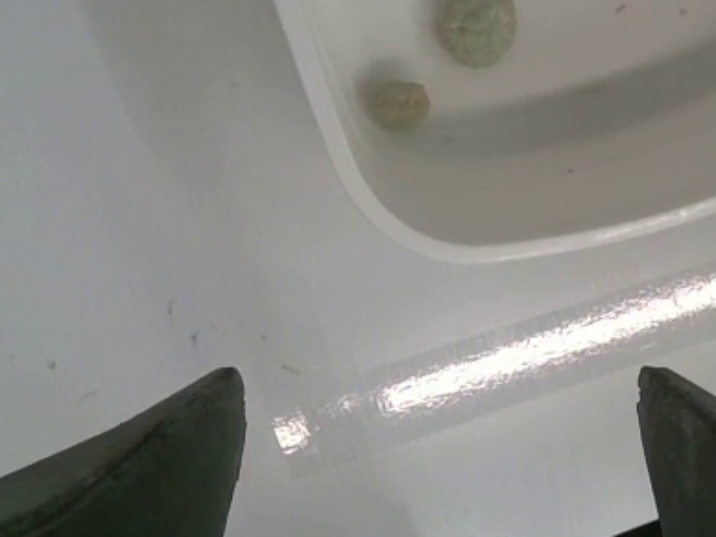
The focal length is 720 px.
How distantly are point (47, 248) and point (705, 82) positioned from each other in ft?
1.083

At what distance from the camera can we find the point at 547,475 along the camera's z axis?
409mm

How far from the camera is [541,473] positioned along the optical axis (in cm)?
40.8

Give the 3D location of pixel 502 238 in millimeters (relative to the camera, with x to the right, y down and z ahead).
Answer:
(59, -12, 288)

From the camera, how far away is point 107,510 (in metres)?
0.092

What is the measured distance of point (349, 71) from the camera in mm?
333

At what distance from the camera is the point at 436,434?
39.4cm

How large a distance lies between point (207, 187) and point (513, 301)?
0.165 meters

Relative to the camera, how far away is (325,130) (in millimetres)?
266

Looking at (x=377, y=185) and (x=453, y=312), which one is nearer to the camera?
(x=377, y=185)

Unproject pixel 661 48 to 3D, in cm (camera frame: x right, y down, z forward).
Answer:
(15.2, -11.0, 34.6)

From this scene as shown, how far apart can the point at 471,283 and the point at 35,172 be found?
0.209 m

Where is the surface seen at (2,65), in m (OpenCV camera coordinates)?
(-0.148, -0.085, 0.324)

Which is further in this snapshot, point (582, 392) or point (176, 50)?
point (582, 392)

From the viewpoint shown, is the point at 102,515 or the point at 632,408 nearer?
the point at 102,515

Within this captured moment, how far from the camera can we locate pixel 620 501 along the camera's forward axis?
42.0 centimetres

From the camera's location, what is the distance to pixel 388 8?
1.078ft

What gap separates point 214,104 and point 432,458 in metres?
0.217

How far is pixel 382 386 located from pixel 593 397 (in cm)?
12.3

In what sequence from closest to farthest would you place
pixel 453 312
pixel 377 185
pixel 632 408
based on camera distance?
pixel 377 185 → pixel 453 312 → pixel 632 408

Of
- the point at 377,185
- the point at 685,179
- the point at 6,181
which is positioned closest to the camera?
the point at 377,185

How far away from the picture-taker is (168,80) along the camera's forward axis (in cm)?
33.2

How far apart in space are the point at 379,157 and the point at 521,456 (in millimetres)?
192
